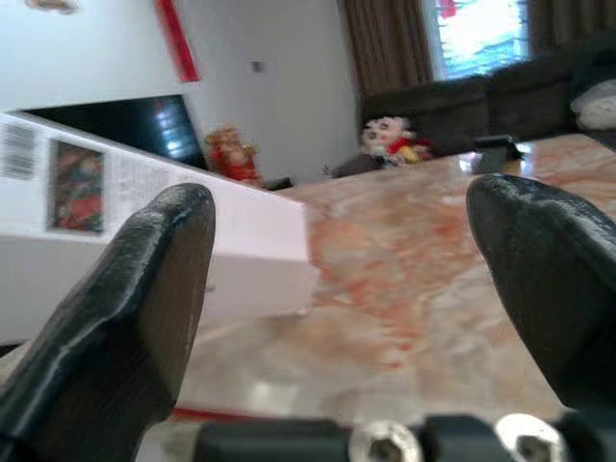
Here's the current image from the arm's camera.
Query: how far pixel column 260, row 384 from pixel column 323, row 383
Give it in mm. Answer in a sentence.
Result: Going straight from pixel column 260, row 384 to pixel column 323, row 383 covers 56 millimeters.
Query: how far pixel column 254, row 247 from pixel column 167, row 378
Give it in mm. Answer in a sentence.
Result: Going straight from pixel column 254, row 247 to pixel column 167, row 378 covers 230 millimeters.
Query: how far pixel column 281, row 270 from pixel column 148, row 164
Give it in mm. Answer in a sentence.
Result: Going straight from pixel column 281, row 270 to pixel column 148, row 164 covers 134 millimeters.
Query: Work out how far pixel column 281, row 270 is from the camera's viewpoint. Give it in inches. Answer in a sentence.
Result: From the viewpoint of this photo, pixel column 281, row 270 is 12.7 inches away.
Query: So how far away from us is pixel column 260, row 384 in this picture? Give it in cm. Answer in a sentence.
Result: Pixel column 260, row 384 sits 32.8 centimeters from the camera.
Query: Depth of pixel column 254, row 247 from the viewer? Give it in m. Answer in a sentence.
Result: In camera coordinates, pixel column 254, row 247 has a depth of 0.300 meters.
